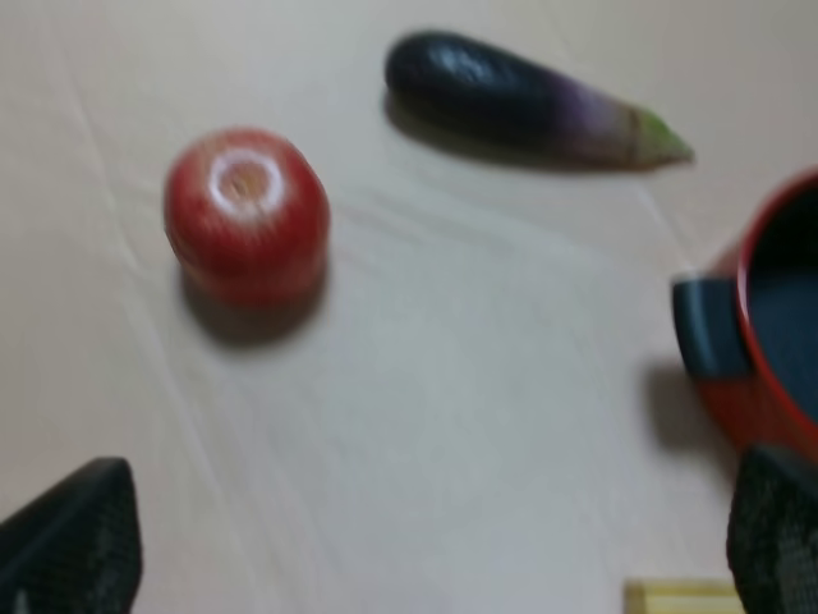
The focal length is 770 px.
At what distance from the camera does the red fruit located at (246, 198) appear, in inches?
12.7 in
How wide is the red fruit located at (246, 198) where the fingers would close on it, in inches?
2.7 in
